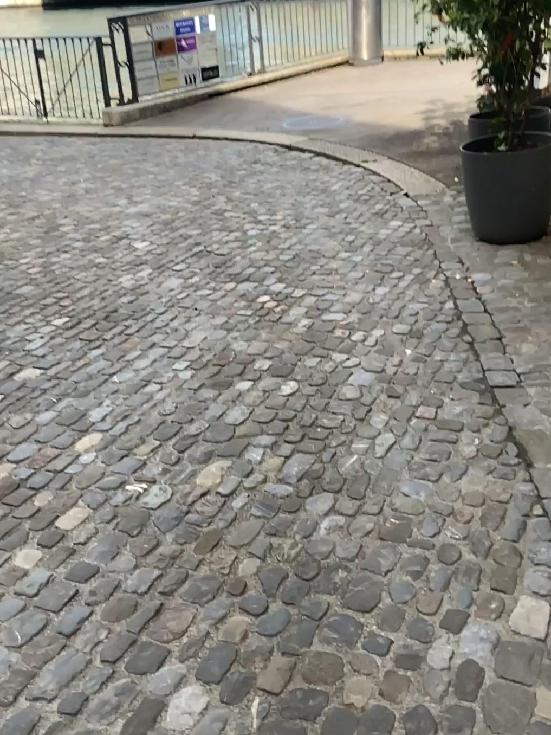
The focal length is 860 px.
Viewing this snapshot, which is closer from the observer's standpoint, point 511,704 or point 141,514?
point 511,704

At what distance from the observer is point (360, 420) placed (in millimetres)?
3223

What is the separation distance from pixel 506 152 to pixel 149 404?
8.64 ft

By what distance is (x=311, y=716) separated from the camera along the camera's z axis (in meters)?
1.94

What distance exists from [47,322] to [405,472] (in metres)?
2.27

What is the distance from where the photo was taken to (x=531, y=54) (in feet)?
15.1

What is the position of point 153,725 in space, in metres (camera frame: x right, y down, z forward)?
(-0.27, 0.80, 1.94)

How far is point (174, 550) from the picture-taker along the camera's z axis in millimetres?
2538

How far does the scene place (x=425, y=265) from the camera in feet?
15.9

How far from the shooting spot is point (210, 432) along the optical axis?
3.19m

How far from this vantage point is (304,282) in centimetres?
469

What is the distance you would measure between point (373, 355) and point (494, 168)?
169cm

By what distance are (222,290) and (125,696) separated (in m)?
2.88

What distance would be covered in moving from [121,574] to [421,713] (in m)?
0.93

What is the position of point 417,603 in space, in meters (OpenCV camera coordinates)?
(0.37, 0.62, 2.28)

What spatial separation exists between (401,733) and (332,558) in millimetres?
643

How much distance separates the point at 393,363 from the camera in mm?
3684

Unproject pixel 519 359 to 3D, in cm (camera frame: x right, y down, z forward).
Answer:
(103, -3, 364)

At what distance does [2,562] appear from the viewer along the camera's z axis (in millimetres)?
2518
